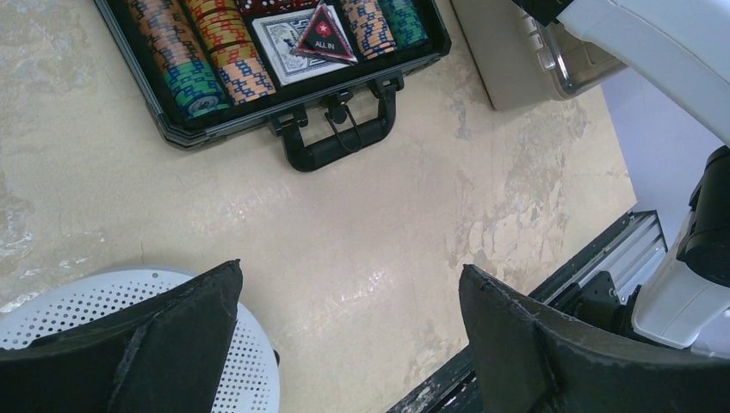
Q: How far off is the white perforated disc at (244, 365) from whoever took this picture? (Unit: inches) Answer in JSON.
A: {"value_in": 10.9}
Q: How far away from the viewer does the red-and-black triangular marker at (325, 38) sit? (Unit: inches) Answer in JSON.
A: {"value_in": 14.5}
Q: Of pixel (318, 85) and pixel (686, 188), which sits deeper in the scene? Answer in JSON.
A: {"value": "pixel (686, 188)"}
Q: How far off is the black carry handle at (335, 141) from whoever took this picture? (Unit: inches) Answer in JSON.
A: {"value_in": 14.9}
